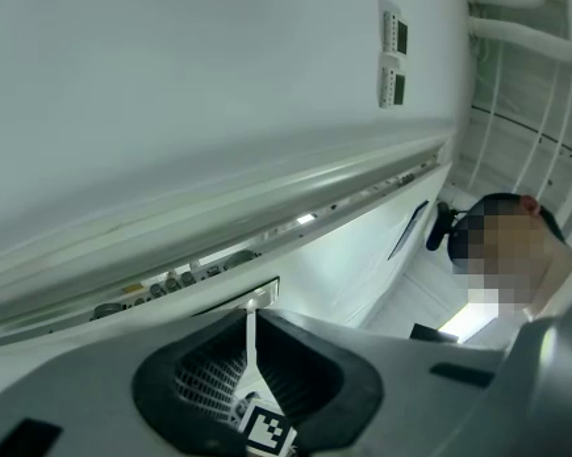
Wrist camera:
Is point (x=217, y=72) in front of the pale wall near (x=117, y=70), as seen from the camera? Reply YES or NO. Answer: NO.
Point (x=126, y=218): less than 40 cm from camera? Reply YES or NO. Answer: YES.
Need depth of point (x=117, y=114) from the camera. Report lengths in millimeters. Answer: 131 mm.
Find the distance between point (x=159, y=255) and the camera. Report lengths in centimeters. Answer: 23.1 cm.
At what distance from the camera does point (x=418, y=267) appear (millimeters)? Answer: 1251 mm.
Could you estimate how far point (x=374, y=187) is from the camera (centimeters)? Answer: 41.6 cm.
